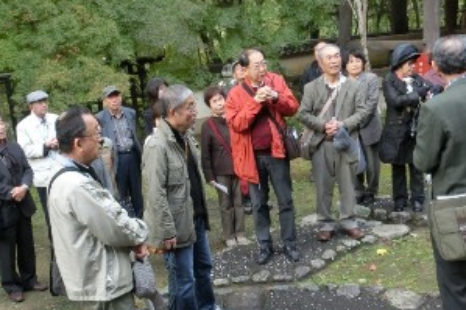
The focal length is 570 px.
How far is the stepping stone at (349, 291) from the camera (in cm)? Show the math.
Edges: (335, 290), (360, 290)
Real span ≈ 21.8 cm
Apparent span = 360 − 335 = 25 px
Depth = focal length × real span / apparent span = 570 × 21.8 / 25 = 497.0 cm
